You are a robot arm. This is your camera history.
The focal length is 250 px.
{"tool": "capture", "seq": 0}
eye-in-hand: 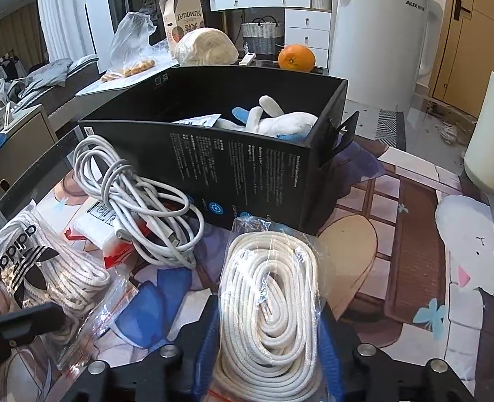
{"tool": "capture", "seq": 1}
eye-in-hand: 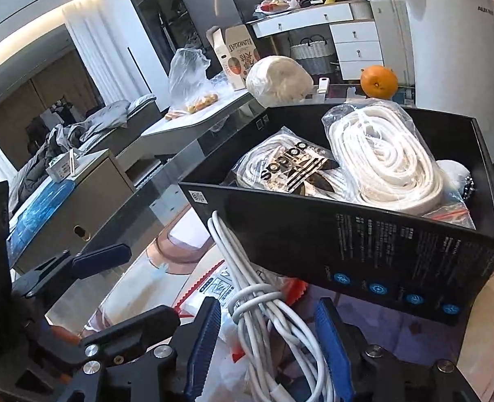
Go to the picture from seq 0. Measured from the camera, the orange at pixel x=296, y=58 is 37.5 cm away.
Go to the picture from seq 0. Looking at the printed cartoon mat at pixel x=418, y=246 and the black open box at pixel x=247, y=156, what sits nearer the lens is the black open box.
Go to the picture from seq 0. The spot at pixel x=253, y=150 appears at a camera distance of 11.1 cm.
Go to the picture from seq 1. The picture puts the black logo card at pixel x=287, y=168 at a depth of 16.5 cm.
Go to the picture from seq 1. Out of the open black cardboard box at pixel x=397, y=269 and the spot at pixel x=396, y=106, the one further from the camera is the spot at pixel x=396, y=106.
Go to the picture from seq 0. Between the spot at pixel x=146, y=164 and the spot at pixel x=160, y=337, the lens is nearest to the spot at pixel x=160, y=337.
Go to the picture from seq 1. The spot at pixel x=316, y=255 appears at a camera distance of 12.4 cm.
